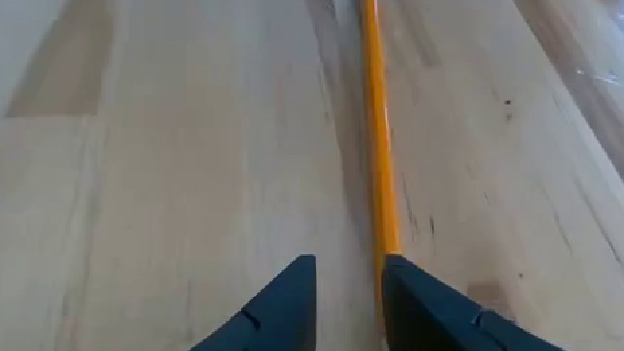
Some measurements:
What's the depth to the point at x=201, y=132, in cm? Estimated at 15 centimeters.
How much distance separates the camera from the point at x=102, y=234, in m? Depth: 0.13 meters.
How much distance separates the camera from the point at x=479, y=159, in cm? 15 centimeters.
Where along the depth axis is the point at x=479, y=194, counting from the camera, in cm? The point at x=479, y=194 sits about 14 centimeters away.
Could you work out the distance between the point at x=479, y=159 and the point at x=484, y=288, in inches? Roughly 2 inches.
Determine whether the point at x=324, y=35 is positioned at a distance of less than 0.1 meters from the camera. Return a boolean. false
